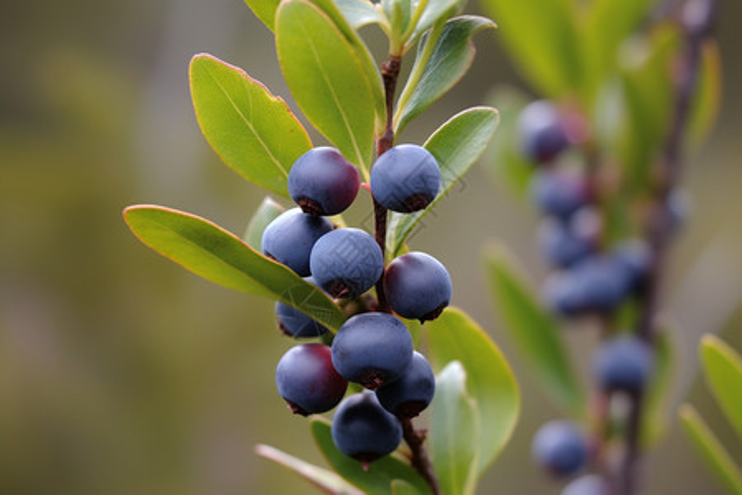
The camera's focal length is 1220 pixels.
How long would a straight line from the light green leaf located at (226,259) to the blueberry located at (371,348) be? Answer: 2.5 centimetres.
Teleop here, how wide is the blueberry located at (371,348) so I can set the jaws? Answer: 1.1 centimetres.
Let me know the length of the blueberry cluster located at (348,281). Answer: 4.3 centimetres.
